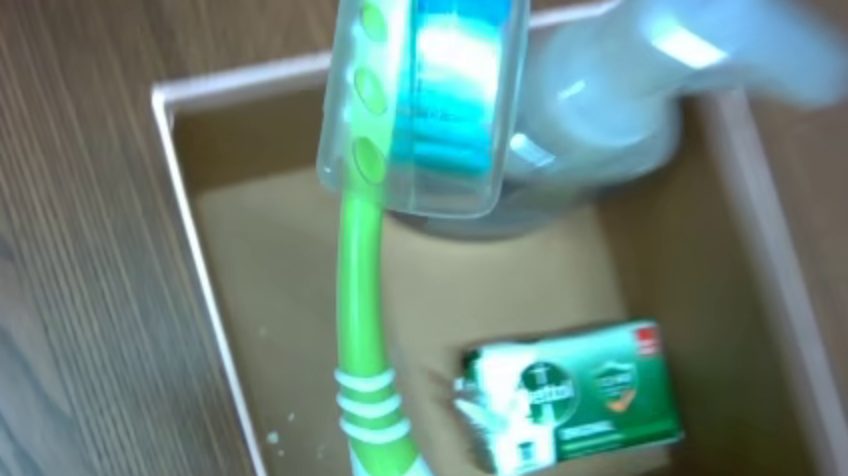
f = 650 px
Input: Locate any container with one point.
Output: (259, 323)
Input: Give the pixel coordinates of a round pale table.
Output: Not in the image.
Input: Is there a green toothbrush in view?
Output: Yes.
